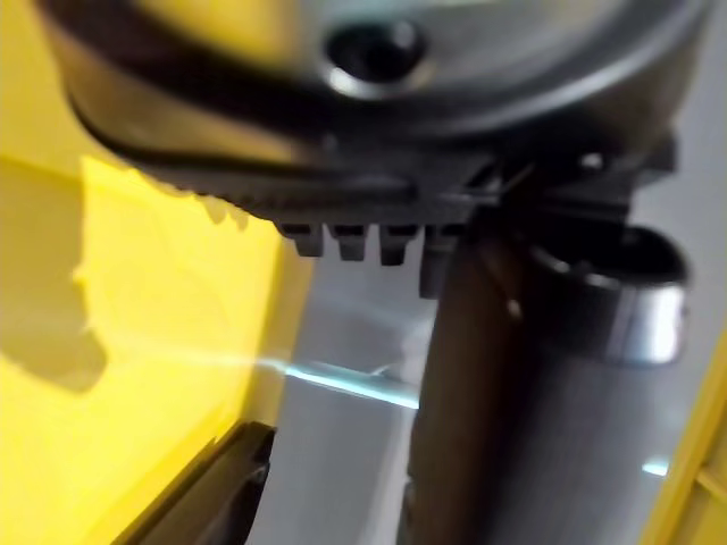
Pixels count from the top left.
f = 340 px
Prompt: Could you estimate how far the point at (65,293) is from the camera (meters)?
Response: roughly 0.113 m

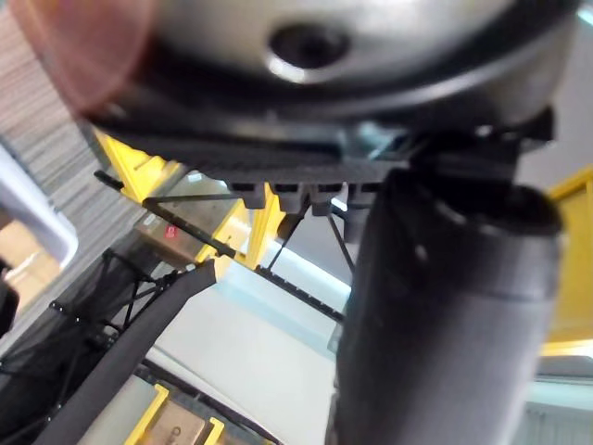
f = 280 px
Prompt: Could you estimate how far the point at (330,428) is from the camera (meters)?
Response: roughly 0.073 m

